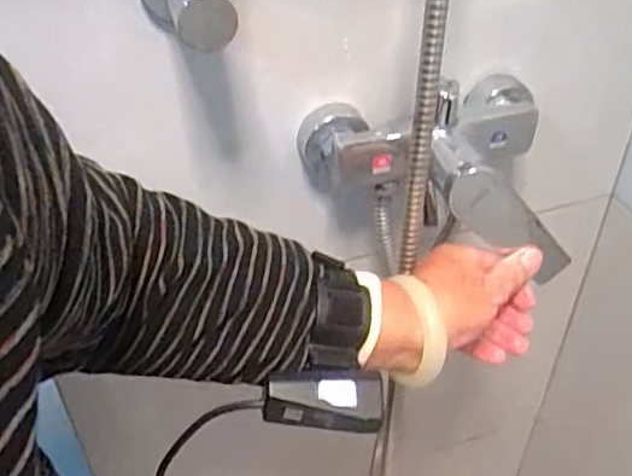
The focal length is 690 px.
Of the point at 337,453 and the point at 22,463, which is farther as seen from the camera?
the point at 337,453

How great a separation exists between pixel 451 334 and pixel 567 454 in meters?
0.643

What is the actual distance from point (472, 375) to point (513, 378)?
0.195ft

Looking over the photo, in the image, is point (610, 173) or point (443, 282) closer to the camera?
point (443, 282)

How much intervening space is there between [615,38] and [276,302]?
0.448 m

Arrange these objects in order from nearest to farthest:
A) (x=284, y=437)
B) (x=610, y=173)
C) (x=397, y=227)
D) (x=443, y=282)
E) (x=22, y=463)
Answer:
(x=22, y=463) → (x=443, y=282) → (x=397, y=227) → (x=610, y=173) → (x=284, y=437)

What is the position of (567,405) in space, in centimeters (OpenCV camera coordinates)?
(34.5, 22.9, 94.8)

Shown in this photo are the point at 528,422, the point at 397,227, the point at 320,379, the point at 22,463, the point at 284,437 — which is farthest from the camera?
the point at 528,422

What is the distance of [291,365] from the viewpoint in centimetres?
40.3

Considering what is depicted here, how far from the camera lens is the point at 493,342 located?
50.0cm

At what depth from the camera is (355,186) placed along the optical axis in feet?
1.826

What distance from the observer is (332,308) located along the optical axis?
405mm

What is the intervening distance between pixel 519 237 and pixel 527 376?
51.0 cm

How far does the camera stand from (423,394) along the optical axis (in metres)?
1.065

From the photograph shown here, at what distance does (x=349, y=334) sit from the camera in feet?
1.343

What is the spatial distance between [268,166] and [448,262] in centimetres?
17.8

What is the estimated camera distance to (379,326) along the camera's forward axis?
0.414 m

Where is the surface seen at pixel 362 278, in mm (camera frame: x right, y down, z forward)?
(29, 25, 431)

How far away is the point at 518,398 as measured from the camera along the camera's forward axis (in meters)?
0.985

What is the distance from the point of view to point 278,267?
1.307 feet

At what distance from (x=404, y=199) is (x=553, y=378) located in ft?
1.672

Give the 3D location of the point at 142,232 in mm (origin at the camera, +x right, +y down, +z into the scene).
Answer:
(-91, -3, 360)

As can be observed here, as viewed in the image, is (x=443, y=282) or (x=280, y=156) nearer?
(x=443, y=282)
